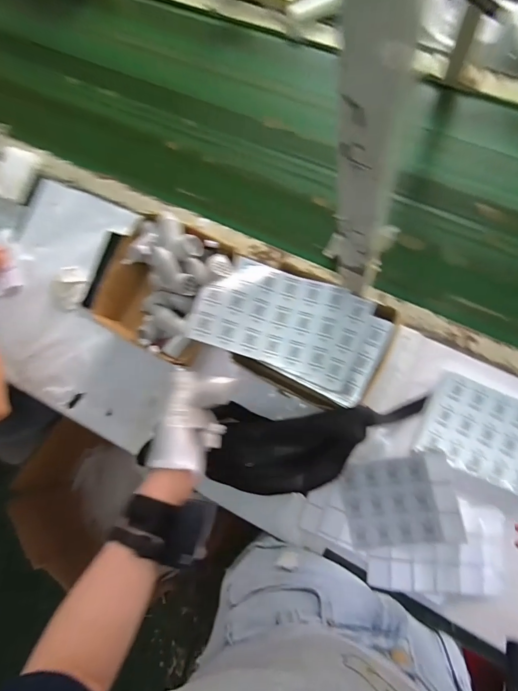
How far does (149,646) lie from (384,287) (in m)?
1.403

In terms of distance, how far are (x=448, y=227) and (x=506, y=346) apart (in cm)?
21.7

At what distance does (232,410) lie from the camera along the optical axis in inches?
24.55

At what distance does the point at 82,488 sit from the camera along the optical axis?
115.5cm

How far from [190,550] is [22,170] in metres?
0.816

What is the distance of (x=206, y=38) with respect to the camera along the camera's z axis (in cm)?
80.5

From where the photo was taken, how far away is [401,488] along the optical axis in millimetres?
523

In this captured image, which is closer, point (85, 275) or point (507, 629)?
point (507, 629)

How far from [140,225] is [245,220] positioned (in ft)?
1.042

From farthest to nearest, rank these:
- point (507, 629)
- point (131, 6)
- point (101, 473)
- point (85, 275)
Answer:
1. point (101, 473)
2. point (131, 6)
3. point (85, 275)
4. point (507, 629)

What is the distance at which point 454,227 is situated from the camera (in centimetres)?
60.4

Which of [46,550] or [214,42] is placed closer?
[214,42]

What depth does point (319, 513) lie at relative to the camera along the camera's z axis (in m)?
0.565

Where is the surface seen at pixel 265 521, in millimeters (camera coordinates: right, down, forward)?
(13, 302, 596)

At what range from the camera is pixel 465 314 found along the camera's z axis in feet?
2.060

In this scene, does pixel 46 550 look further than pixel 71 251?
Yes

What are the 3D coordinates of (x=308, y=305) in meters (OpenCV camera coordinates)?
(0.073, -0.056, 0.527)

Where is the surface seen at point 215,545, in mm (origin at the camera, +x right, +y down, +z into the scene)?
(-146, 687, 1200)

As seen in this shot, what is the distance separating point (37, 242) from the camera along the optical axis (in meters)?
0.782

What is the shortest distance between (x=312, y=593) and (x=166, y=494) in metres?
0.204

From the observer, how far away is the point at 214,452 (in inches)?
23.63

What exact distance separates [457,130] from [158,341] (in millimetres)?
709

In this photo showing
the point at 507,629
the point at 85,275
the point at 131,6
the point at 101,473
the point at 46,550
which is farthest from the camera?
the point at 101,473
